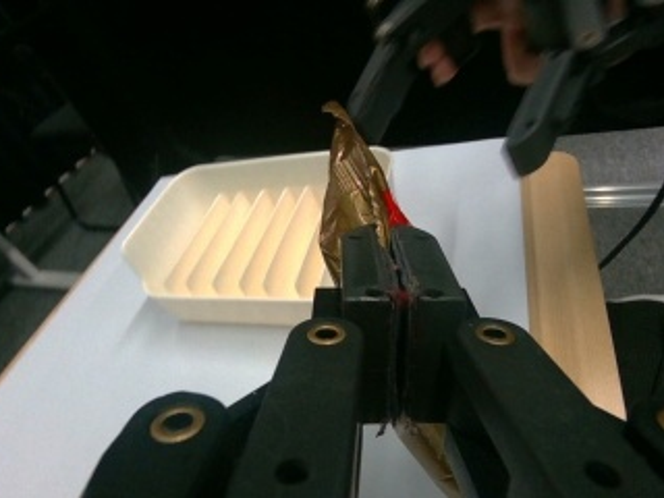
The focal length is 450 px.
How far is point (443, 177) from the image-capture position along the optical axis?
49.4 cm

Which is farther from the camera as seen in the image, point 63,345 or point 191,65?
point 191,65

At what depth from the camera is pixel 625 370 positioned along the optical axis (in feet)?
1.132

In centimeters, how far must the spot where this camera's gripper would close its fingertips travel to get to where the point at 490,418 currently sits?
5.6

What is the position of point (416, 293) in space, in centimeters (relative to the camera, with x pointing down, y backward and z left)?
(0.8, -7.9, -1.5)

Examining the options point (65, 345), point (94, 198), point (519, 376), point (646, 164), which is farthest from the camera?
point (94, 198)

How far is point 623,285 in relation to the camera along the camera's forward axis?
106.0cm

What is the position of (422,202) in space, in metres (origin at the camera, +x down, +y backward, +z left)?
(-0.049, -0.474, -0.095)

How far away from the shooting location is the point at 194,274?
1.312 feet

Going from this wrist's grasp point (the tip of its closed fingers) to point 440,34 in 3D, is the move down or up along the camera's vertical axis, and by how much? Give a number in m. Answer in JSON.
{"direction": "up", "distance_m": 0.106}

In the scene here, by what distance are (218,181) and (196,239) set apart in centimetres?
7.2

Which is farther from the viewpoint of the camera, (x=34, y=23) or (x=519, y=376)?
(x=34, y=23)

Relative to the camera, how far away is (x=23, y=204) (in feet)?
7.090

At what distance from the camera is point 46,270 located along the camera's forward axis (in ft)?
5.866

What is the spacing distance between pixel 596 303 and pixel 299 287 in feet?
0.773

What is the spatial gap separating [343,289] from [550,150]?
115mm

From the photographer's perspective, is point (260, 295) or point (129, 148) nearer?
point (260, 295)

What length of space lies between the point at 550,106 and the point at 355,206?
83 mm

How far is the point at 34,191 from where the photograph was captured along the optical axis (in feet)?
7.229

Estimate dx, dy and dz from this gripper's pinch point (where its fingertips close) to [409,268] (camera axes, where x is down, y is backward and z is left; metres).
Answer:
(-0.004, 0.026, -0.003)

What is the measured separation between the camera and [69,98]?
4.385 ft

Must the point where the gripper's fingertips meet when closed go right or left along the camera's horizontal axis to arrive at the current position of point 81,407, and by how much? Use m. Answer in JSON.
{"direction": "left", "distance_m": 0.234}

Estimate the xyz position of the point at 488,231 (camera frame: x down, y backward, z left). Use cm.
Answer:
(-1.6, -41.8, -14.7)

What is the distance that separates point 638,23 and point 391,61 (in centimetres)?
9.2

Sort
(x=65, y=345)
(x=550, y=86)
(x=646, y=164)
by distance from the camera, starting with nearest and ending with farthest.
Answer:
(x=550, y=86)
(x=65, y=345)
(x=646, y=164)

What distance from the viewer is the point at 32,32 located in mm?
1206

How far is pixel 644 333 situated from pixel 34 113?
253.5 cm
